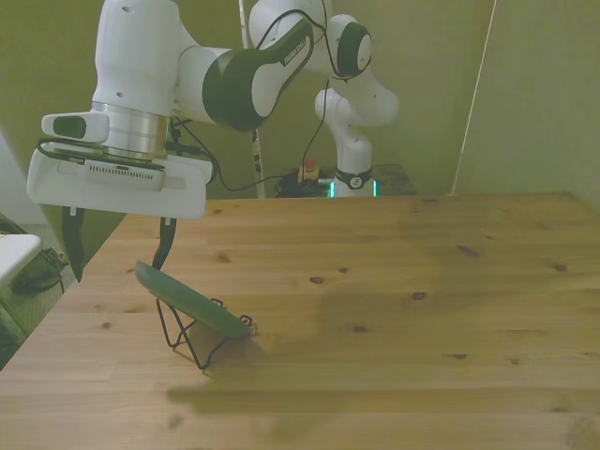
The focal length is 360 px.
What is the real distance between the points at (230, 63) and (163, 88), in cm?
8.3
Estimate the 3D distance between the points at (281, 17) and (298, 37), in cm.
5.9
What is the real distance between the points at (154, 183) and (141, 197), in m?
0.024
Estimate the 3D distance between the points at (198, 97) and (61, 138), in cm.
15.8
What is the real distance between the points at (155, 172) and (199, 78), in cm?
12.7
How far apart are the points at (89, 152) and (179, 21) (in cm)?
18.5
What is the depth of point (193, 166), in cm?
46.4
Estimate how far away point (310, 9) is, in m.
0.614
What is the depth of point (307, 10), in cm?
60.7
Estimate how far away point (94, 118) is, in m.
0.397
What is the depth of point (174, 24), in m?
0.413
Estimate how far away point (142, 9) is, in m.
0.383
